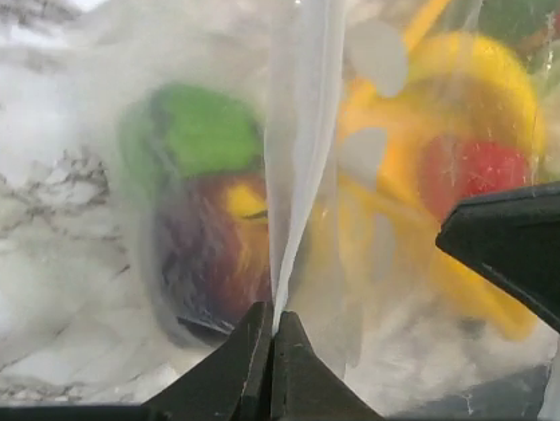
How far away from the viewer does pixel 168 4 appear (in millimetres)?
355

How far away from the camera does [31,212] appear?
11.92 inches

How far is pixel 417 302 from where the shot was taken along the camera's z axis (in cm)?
44.4

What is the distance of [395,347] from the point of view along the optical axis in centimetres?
42.8

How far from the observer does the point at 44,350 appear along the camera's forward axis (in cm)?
29.9

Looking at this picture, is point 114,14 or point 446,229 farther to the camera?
point 114,14

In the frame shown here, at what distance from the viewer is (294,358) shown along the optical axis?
0.102 meters

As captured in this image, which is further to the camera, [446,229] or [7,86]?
[7,86]

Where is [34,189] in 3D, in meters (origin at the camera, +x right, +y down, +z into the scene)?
(-0.141, -0.012, 0.305)

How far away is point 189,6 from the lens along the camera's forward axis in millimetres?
362

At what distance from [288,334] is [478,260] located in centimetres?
6.2

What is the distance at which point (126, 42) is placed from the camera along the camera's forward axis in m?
0.339

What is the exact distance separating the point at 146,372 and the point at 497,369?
1.119ft

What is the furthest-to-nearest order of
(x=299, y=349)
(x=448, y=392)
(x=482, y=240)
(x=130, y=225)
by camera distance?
1. (x=448, y=392)
2. (x=130, y=225)
3. (x=482, y=240)
4. (x=299, y=349)

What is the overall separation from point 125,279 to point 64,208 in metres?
0.055

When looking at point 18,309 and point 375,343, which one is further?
point 375,343

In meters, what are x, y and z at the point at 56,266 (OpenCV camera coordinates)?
(-0.130, 0.033, 0.307)

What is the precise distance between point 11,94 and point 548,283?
0.290 metres

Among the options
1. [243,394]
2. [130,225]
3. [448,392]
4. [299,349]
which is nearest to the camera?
[243,394]

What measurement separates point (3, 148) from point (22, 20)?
2.92 inches

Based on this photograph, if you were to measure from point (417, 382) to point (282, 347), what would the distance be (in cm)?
36.7

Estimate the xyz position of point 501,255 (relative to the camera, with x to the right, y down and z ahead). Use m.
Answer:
(0.061, 0.012, 0.142)

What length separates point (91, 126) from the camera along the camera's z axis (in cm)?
32.4
